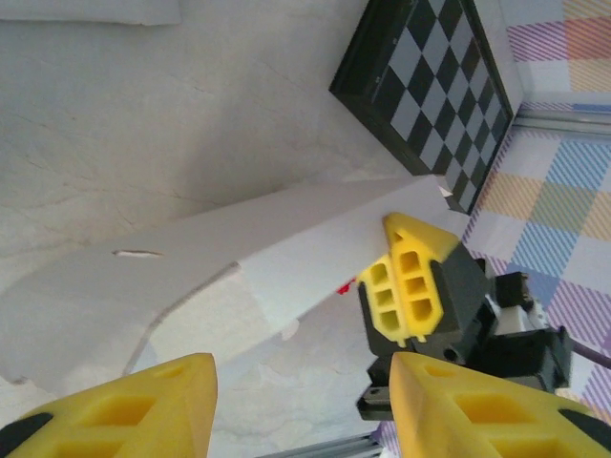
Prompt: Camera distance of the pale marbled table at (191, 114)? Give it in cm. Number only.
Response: 27.2

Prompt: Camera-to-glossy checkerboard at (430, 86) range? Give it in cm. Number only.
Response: 40.5

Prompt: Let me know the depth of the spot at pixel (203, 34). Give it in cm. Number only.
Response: 26.1

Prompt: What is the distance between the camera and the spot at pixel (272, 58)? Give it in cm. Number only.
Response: 30.6

